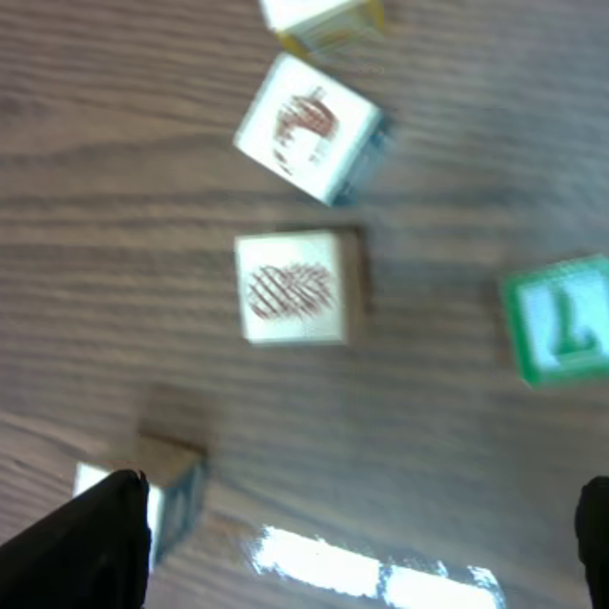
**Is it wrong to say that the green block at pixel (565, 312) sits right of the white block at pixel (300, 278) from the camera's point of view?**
No.

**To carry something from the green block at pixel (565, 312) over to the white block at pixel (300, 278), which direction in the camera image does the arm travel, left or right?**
Left.

